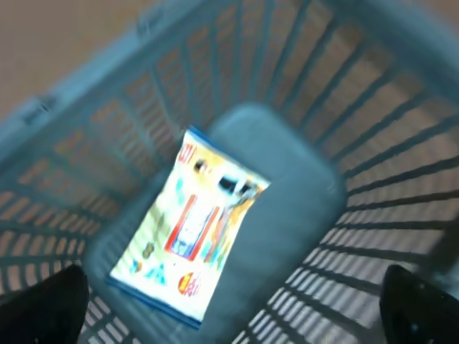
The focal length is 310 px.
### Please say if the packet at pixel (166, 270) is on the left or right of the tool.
From what I can see, left.

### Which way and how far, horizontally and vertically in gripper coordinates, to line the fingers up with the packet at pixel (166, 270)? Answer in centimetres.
It's 8.1 cm left and 22.3 cm down.

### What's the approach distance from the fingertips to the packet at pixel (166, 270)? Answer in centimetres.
Around 23.8 cm forward.

